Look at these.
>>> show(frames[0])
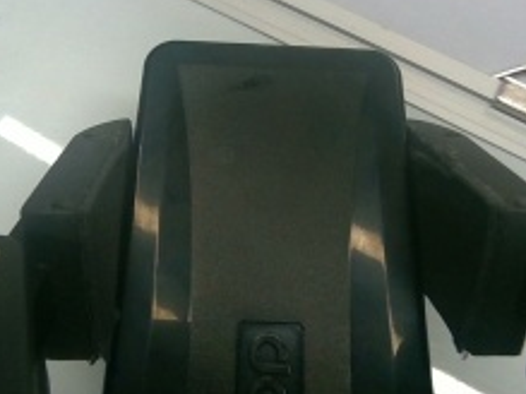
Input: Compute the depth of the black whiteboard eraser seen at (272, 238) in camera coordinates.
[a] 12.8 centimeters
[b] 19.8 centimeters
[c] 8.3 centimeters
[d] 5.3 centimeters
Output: c
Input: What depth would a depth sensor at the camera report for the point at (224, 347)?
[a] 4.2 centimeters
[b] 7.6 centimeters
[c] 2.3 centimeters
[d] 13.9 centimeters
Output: b
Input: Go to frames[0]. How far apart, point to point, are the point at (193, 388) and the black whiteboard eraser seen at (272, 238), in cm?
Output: 2.5 centimeters.
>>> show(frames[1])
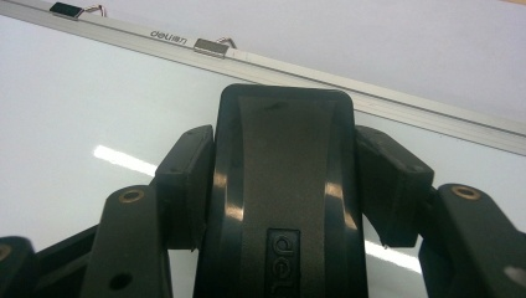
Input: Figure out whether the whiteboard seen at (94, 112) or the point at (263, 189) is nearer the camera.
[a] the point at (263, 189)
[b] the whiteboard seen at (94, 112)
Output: a
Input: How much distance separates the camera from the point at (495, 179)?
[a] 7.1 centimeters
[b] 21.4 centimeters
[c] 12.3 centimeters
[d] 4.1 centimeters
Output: c
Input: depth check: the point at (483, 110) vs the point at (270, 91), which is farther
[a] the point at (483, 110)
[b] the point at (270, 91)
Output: a
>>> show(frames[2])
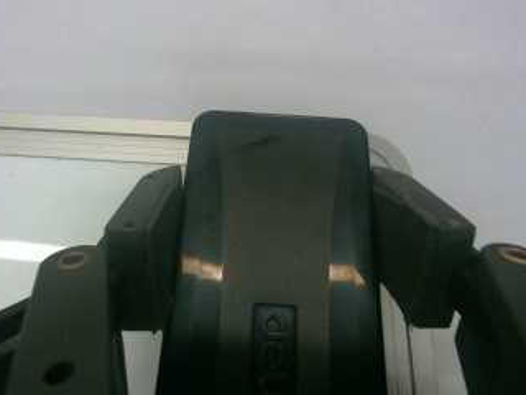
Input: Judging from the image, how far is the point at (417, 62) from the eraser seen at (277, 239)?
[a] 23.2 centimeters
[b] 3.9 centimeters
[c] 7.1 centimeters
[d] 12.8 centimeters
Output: d
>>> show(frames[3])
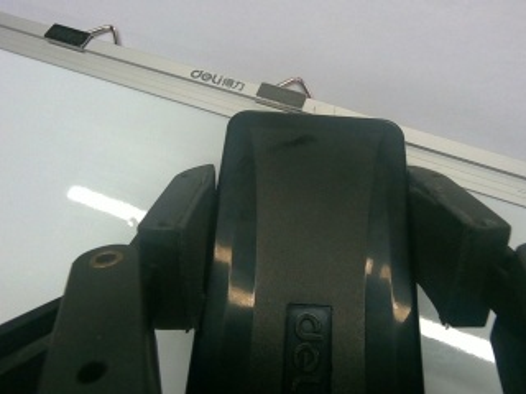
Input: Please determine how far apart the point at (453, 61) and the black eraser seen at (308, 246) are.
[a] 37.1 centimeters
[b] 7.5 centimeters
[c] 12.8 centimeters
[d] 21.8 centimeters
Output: c
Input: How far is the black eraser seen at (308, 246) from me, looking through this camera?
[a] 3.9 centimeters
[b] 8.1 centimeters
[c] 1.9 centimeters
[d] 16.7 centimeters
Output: b
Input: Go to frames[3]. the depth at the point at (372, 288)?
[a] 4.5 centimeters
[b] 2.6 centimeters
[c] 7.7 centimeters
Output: c
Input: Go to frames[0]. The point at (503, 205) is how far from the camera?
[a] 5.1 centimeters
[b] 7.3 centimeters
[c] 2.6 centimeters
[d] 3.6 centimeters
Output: b
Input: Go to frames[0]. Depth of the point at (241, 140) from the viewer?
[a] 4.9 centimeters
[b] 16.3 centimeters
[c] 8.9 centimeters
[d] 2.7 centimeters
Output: c
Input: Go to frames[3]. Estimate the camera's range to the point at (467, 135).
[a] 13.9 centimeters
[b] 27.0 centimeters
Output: a
